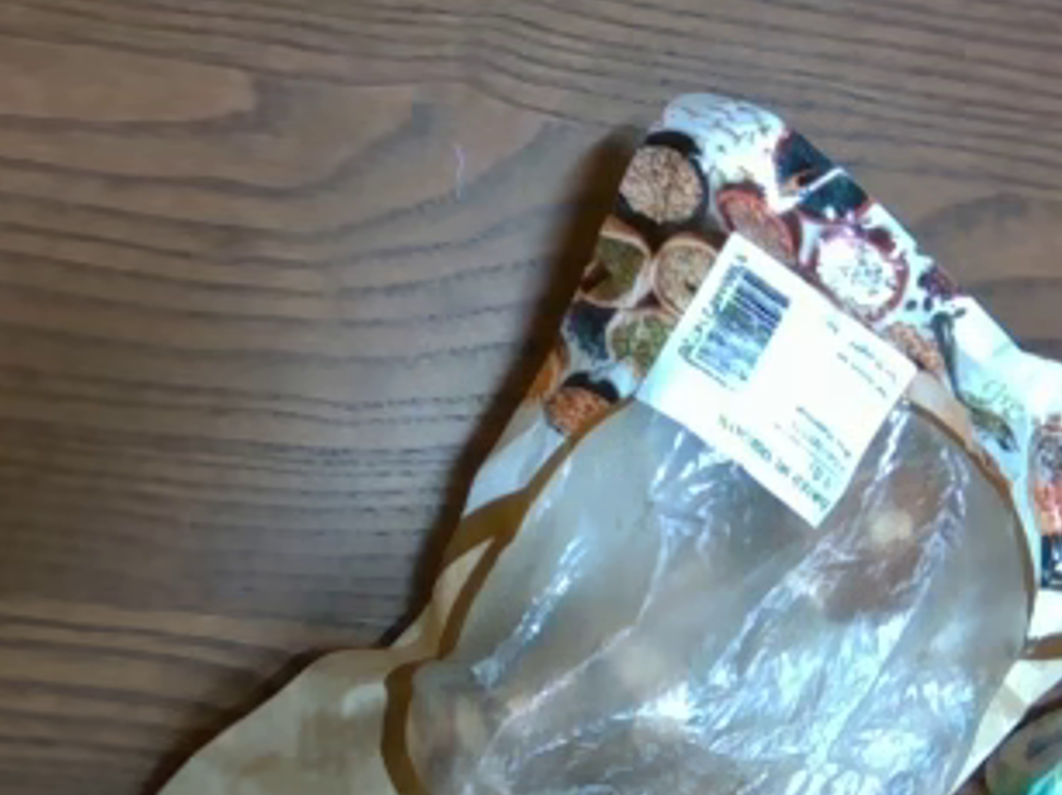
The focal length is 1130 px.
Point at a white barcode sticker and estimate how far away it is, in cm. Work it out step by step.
Pixel: (776, 378)
Edge pixels: (685, 312), (866, 445)
Apparent size = √((866 − 685)² + (445 − 312)²) = 225 px
Physical size ≈ 4.6 cm
Distance = focal length × physical size ÷ apparent size = 1130 × 4.6 ÷ 225 = 23.1 cm
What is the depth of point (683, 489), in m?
0.220
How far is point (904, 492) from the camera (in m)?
0.228
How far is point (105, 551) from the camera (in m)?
0.257
